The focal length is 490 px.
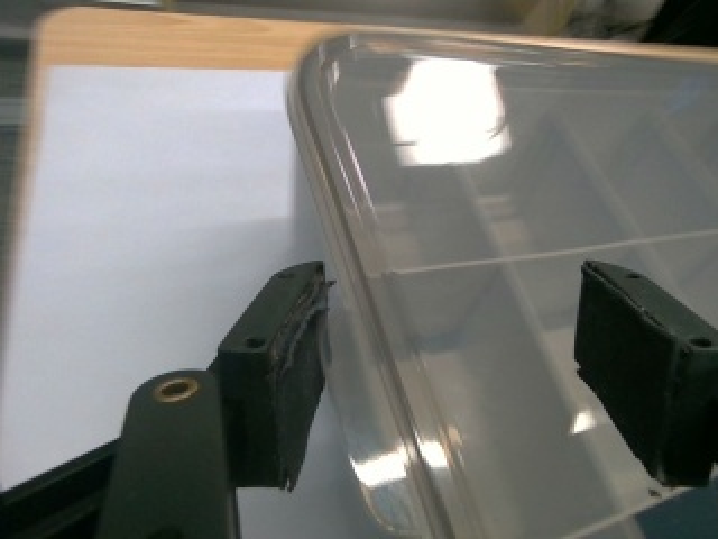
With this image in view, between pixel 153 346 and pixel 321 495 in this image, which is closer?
pixel 321 495

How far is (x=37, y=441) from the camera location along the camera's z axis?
161 millimetres

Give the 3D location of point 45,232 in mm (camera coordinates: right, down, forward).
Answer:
(-122, -15, 203)

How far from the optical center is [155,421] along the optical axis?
6.3 cm

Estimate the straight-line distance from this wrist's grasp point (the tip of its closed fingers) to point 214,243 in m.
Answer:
0.13

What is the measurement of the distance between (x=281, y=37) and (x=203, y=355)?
9.47 inches

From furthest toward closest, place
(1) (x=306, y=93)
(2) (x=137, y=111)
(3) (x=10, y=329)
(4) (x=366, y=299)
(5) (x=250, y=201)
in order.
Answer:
(2) (x=137, y=111) > (5) (x=250, y=201) > (3) (x=10, y=329) > (1) (x=306, y=93) > (4) (x=366, y=299)

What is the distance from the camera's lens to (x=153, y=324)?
0.616 ft

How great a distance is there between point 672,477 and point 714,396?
0.050 feet

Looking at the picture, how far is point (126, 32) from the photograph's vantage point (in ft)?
1.01

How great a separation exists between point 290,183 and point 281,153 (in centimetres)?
2.0

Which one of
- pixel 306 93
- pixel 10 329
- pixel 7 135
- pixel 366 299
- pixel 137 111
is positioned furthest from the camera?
pixel 7 135

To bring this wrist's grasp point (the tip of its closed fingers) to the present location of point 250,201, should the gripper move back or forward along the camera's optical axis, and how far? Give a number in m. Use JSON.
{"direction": "forward", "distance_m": 0.116}

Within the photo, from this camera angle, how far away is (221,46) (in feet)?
1.04

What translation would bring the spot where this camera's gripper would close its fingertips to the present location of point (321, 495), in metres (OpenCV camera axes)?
(-0.032, 0.067, 0.051)

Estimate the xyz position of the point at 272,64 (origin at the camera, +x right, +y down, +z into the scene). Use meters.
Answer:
(-0.054, -0.130, 0.315)

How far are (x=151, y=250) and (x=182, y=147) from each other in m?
0.06

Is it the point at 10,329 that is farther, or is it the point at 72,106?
the point at 72,106

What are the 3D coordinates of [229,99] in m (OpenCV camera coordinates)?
(-0.068, -0.090, 0.264)

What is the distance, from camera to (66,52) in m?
0.29

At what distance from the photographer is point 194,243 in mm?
210

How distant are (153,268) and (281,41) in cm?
20.3

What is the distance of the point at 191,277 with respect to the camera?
0.660 ft

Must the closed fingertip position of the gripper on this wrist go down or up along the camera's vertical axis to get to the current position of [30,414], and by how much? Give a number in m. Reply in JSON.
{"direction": "down", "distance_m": 0.039}

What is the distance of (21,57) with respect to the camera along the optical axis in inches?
44.61

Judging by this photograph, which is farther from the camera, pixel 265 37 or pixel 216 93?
pixel 265 37

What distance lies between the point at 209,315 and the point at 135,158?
0.09 meters
